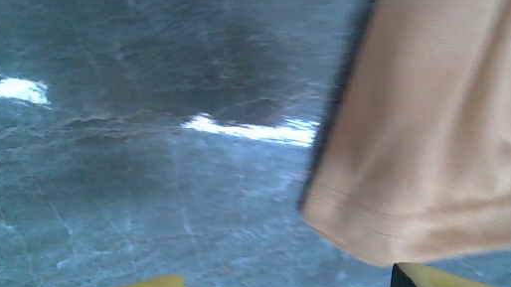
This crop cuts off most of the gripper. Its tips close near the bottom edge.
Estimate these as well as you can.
The side-to-side move that centers the gripper on the orange-tan cloth located at (464, 148) is 0.06 metres to the right.
In the gripper's forward direction, the gap from the tips to the orange-tan cloth located at (464, 148) measures 0.05 metres.
